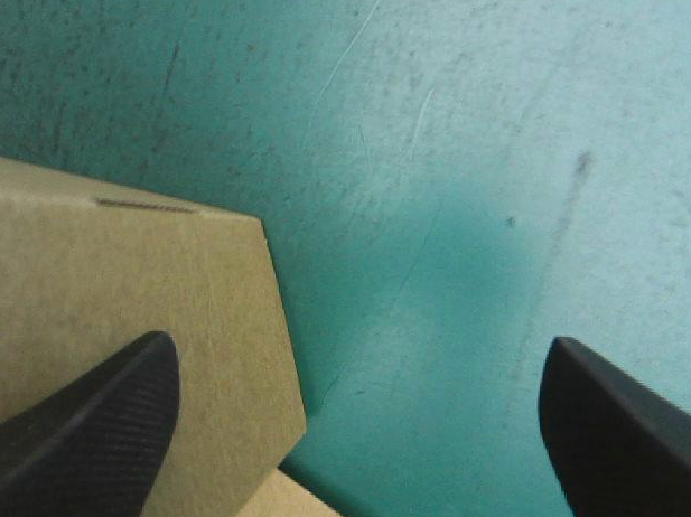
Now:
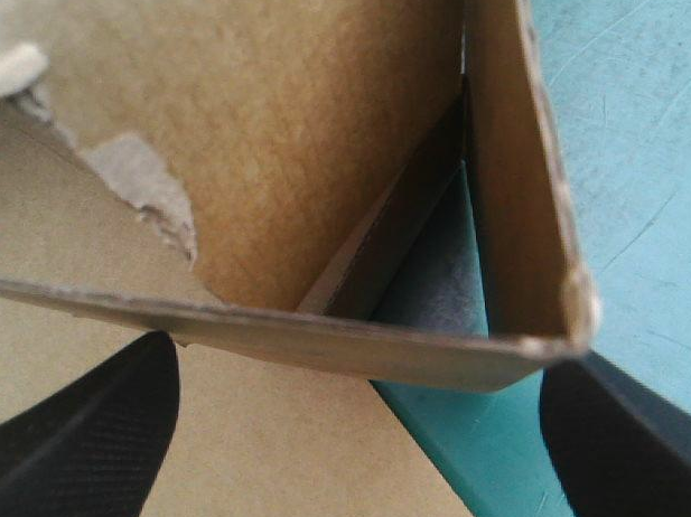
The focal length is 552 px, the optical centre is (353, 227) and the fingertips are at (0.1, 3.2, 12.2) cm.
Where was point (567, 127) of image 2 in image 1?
[336, 165]
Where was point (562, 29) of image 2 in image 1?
[304, 65]
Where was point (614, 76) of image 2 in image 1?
[363, 103]
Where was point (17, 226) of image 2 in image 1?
out of view
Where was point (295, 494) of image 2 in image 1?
out of view
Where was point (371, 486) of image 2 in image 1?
out of view
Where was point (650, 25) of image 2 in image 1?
[380, 40]
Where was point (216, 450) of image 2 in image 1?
out of view
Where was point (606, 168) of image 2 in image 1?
[380, 195]
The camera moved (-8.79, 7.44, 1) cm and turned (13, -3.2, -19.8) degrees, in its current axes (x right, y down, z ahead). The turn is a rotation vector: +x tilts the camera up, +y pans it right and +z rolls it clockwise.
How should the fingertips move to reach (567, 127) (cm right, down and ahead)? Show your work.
In image 1: (336, 165)
Lens distortion: small
With the camera's turn undone = (336, 165) rotated by (-13, 3.2, 19.8) degrees = (367, 292)
Parallax in x = 367 - 567 = -200 px
Pixels from centre = 367 - 353 = 14 px
Depth = (focal length * move right - pixels from centre * move ahead) / parallax = (552 * (-8.79) - 14 * 1) / (-200) = (-4852.08 - 14) / (-200) = -4866.08 / (-200) = 24.3 cm
Right of the camera = (x - centre x) * depth / focal length = (567 - 353) * 24.3 / 552 = 9.4 cm
Down from the camera = (y - centre y) * depth / focal length = (127 - 227) * 24.3 / 552 = -4.4 cm
Offset = (right, down, depth) - fingertips = (9.4, -4.4, 24.3) - (0.1, 3.2, 12.2) = (9.3, -7.6, 12.1) cm
Is that point where the fingertips would close? no
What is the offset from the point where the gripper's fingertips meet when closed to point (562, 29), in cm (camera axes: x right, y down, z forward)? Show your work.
In image 1: (304, 65)
Lens distortion: small
With the camera's turn undone = (304, 65) rotated by (-13, 3.2, 19.8) degrees = (370, 191)
Parallax in x = 370 - 562 = -192 px
Pixels from centre = 370 - 353 = 17 px
Depth = (focal length * move right - pixels from centre * move ahead) / parallax = (552 * (-8.79) - 17 * 1) / (-192) = (-4852.08 - 17) / (-192) = -4869.08 / (-192) = 25.4 cm
Right of the camera ~ 9.5 cm
Down from the camera ~ -9.0 cm
Offset = (right, down, depth) - fingertips = (9.5, -9.0, 25.4) - (0.1, 3.2, 12.2) = (9.4, -12.2, 13.2) cm
Is that point where the fingertips would close? no
